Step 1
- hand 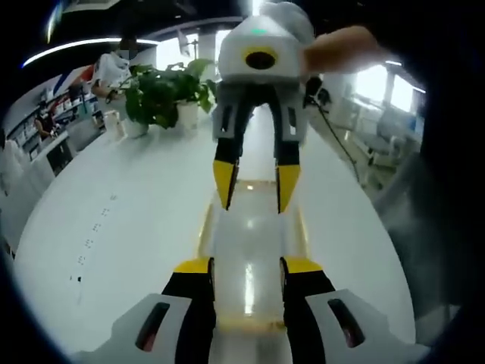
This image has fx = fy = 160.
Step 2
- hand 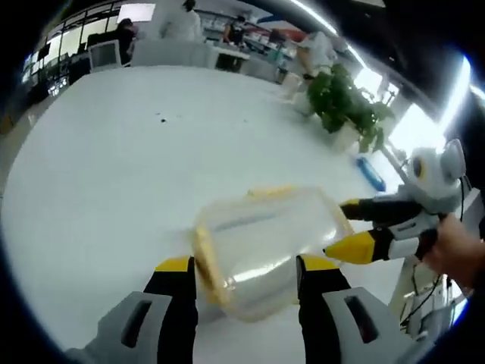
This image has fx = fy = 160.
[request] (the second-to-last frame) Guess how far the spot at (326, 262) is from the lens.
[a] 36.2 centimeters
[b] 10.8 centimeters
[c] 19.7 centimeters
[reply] [c] 19.7 centimeters
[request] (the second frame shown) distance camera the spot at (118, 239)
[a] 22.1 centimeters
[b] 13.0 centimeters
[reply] [b] 13.0 centimeters
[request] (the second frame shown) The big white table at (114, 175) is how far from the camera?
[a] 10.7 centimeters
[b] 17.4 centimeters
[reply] [b] 17.4 centimeters
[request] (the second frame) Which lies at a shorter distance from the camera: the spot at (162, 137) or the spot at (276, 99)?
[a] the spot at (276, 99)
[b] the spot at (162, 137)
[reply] [b] the spot at (162, 137)
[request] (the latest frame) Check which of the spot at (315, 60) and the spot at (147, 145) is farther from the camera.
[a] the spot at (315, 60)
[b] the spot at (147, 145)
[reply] [a] the spot at (315, 60)
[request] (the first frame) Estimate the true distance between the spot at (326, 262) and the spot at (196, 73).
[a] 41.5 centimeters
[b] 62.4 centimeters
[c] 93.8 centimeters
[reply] [b] 62.4 centimeters
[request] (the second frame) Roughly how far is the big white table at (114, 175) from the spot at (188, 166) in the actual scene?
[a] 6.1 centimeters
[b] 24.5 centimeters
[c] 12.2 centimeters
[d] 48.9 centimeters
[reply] [c] 12.2 centimeters
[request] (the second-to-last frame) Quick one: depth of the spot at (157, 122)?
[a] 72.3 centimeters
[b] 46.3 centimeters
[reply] [b] 46.3 centimeters
